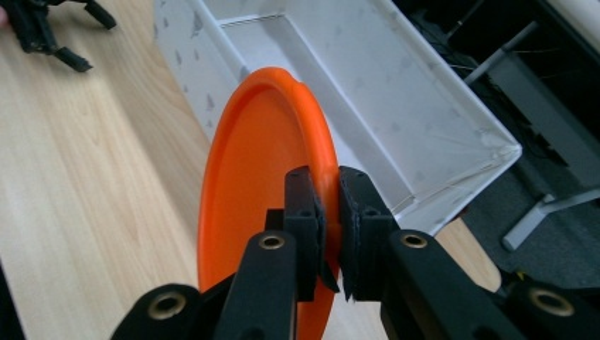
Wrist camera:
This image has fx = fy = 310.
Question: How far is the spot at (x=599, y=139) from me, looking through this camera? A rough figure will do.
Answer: 133cm

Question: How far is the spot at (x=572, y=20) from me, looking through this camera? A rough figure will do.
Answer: 89cm

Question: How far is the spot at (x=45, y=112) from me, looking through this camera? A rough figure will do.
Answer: 40cm

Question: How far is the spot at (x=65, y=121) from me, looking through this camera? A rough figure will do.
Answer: 40cm

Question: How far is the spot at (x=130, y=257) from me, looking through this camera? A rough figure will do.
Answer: 36cm

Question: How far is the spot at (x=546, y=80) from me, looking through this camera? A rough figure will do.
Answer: 141cm

